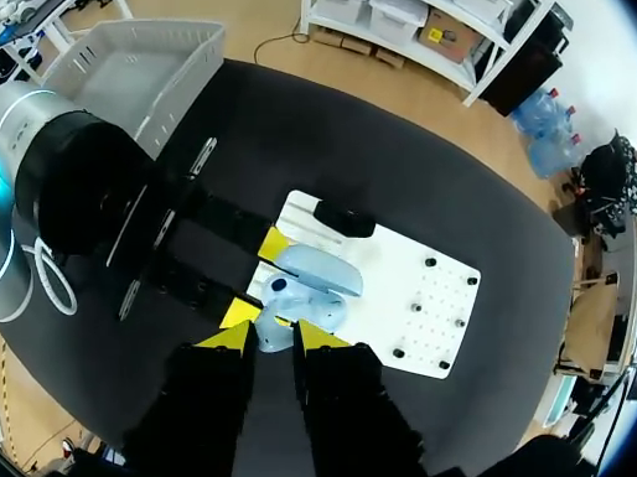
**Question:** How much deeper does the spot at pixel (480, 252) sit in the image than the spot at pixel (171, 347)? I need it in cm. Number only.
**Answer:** 7.9

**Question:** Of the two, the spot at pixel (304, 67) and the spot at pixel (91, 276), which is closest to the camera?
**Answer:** spot at pixel (91, 276)

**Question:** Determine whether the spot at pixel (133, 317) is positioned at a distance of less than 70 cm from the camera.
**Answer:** Yep

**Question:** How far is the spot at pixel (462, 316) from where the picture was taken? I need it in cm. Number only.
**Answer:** 31.7

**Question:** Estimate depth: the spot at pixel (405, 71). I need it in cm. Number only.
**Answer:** 132.0

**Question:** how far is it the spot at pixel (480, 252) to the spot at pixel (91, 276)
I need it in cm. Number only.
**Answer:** 56.4

